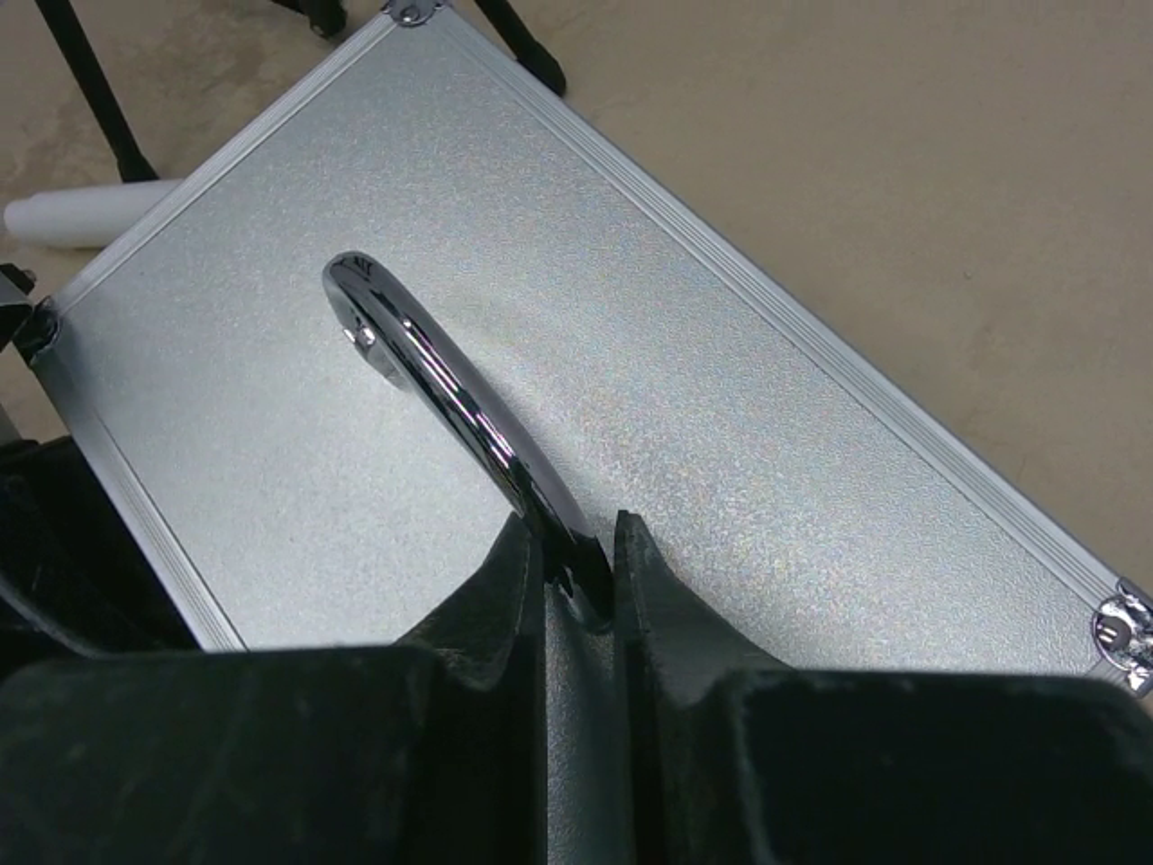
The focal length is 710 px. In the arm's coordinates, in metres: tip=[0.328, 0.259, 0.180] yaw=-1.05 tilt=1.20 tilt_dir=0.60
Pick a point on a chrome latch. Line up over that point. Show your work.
Chrome latch: pixel (1123, 620)
Where the gripper would land: (584, 528)
Gap right in the picture ≈ 0.104 m
Gap up in the picture ≈ -0.020 m
Picture right, in the arm's axes = (cos(yaw), sin(yaw)) = (cos(-1.05), sin(-1.05)) = (0.498, -0.867)
Picture up, in the arm's axes = (-sin(yaw), cos(yaw)) = (0.867, 0.498)
Move = gap right · picture right + gap up · picture up = 0.104 · (0.498, -0.867) + (-0.020) · (0.867, 0.498) = (0.034, -0.100) m
Target = tip + move = (0.328, 0.259) + (0.034, -0.100) = (0.362, 0.159) m
Length of the move = √(0.034² + (-0.100)²) = 0.106 m
Lined up before the move (within 0.02 m)? 0.106 ≥ 0.02, so no
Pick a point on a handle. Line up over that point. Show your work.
Handle: pixel (386, 323)
Where the gripper would land: (584, 528)
Gap right in the picture ≈ -0.028 m
Gap up in the picture ≈ 0.030 m
Picture right, in the arm's axes = (cos(yaw), sin(yaw)) = (cos(-1.05), sin(-1.05)) = (0.498, -0.867)
Picture up, in the arm's axes = (-sin(yaw), cos(yaw)) = (0.867, 0.498)
Move = gap right · picture right + gap up · picture up = -0.028 · (0.498, -0.867) + 0.030 · (0.867, 0.498) = (0.012, 0.039) m
Target = tip + move = (0.328, 0.259) + (0.012, 0.039) = (0.340, 0.298) m
Length of the move = √(0.012² + 0.039²) = 0.041 m
Lined up before the move (within 0.02 m)? 0.041 ≥ 0.02, so no
